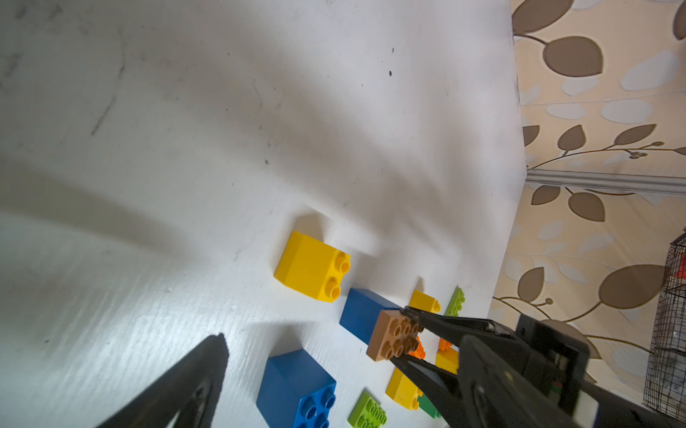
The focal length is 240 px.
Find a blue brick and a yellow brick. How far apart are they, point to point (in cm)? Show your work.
Blue brick: at (296, 397), depth ≈ 14.0 cm
Yellow brick: at (313, 268), depth ≈ 14.7 cm
Offset across the image ≈ 7.0 cm
Depth offset = 14.7 - 14.0 = 0.7 cm
Straight-line distance = √(offset across the image² + depth offset²) = √(7.0² + 0.7²) = 7.0 cm
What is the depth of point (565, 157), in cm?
68.1
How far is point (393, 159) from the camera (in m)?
0.23
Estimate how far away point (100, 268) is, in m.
0.10
